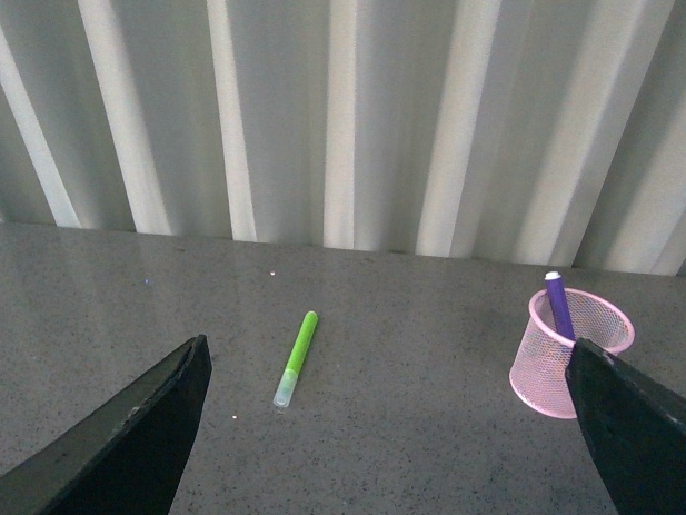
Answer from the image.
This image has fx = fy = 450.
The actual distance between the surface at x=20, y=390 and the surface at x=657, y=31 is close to 30.6 inches.
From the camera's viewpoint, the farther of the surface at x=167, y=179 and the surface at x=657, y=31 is the surface at x=167, y=179.
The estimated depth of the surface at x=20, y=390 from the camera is 16.8 inches.
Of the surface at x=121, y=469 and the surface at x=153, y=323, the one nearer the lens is the surface at x=121, y=469.
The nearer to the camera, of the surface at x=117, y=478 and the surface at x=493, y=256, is the surface at x=117, y=478.
